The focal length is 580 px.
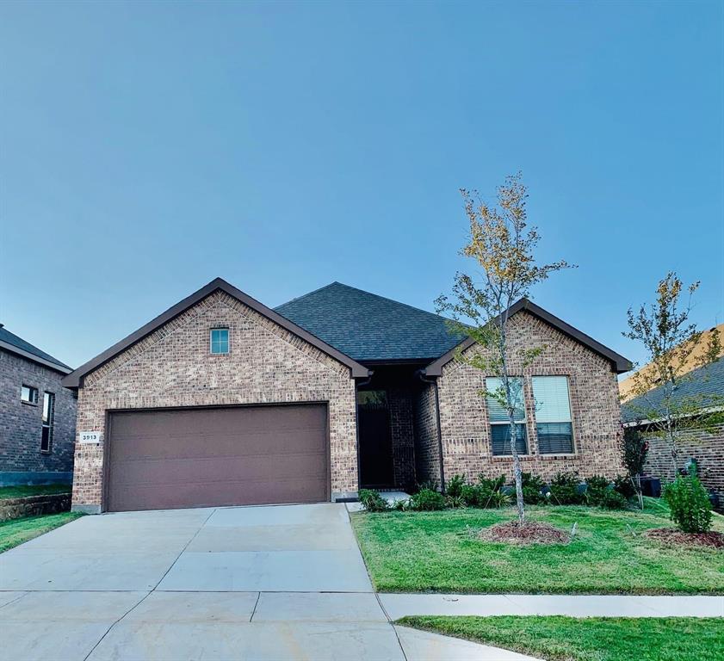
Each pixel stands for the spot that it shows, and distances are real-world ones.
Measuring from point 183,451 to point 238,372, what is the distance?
2.24 m

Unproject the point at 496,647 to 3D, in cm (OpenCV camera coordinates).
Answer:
(116, 274, 504)

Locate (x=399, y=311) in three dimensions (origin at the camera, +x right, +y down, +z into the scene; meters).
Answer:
(1.22, -0.61, 19.23)

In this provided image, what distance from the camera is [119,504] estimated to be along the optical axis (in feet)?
43.9

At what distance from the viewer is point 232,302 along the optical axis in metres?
14.4

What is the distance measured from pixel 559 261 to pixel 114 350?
10080mm

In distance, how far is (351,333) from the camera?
17234 mm

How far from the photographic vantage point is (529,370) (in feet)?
48.5

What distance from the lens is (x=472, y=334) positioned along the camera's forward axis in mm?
10648

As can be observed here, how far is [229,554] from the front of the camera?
877 cm

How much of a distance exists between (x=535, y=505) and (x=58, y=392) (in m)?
16.9

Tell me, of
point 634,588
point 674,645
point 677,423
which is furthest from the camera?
point 677,423

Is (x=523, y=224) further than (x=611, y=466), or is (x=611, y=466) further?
(x=611, y=466)

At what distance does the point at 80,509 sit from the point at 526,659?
37.4ft

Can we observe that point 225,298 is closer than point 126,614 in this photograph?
No

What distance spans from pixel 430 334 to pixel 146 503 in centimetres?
888

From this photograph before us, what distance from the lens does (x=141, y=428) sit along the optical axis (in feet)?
45.3

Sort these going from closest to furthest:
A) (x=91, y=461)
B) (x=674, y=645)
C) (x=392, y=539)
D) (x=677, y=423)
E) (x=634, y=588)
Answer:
(x=674, y=645) → (x=634, y=588) → (x=392, y=539) → (x=677, y=423) → (x=91, y=461)

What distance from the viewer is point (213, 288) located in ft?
47.0

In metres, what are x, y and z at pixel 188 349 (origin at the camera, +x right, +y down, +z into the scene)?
(-4.18, 0.47, 14.00)

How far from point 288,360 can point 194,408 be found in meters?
2.49

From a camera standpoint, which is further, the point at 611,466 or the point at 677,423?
the point at 611,466

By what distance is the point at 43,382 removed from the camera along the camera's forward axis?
19703 millimetres
